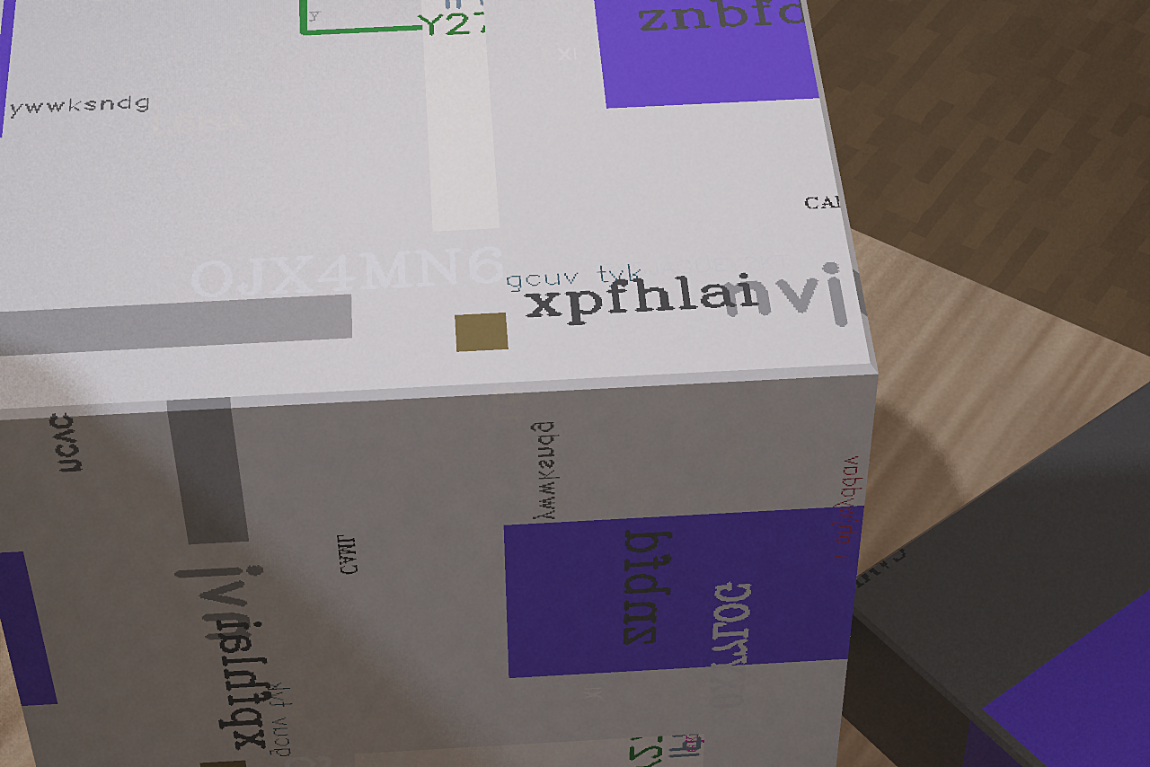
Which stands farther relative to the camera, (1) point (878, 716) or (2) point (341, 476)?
(1) point (878, 716)

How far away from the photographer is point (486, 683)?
32.4cm

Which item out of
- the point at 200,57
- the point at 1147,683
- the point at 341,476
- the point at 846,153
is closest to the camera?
the point at 341,476

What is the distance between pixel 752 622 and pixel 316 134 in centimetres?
7.3

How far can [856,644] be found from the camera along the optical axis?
1.465 feet

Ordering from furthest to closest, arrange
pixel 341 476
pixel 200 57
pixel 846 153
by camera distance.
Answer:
pixel 846 153 → pixel 200 57 → pixel 341 476

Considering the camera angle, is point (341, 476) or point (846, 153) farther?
point (846, 153)

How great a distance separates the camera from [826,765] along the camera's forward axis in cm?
34.1

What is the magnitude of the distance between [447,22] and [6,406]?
0.07m

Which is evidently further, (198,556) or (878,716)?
(878,716)

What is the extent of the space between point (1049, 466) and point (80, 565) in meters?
0.20

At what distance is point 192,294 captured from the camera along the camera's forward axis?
298 millimetres

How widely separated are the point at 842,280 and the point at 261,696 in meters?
0.08

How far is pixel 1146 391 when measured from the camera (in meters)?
0.47

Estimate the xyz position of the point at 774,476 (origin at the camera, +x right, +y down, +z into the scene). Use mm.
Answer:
(21, 10, 301)

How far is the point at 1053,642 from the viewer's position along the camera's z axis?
43.8 cm

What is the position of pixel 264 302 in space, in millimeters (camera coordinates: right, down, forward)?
(-32, -8, 297)

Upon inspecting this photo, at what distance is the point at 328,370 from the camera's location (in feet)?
0.95

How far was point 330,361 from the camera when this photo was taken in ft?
0.95

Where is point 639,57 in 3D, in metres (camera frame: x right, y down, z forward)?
(0.007, -0.037, 0.323)

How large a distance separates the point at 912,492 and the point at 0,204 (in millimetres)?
227

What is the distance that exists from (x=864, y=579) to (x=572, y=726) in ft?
0.41

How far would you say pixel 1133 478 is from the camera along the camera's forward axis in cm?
46.1
